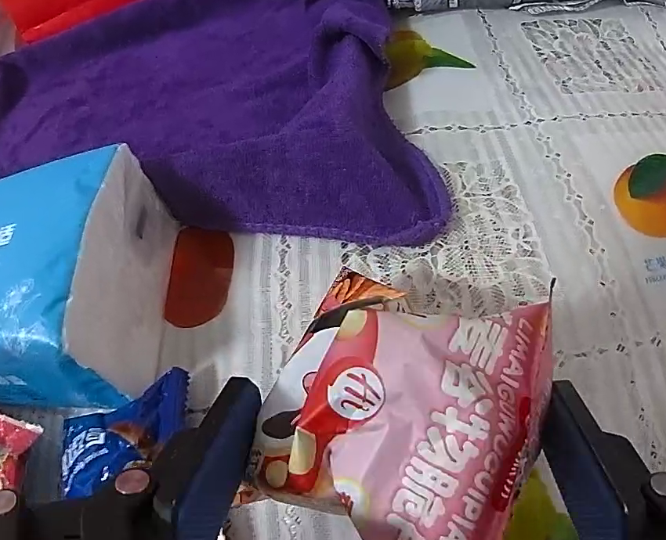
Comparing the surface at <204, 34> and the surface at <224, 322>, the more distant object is the surface at <204, 34>.
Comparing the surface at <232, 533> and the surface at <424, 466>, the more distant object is the surface at <232, 533>.
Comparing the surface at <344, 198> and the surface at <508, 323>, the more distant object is the surface at <344, 198>.
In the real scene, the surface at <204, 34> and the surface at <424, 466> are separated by 33.0 cm, point to point.
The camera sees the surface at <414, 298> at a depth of 17.3 cm.
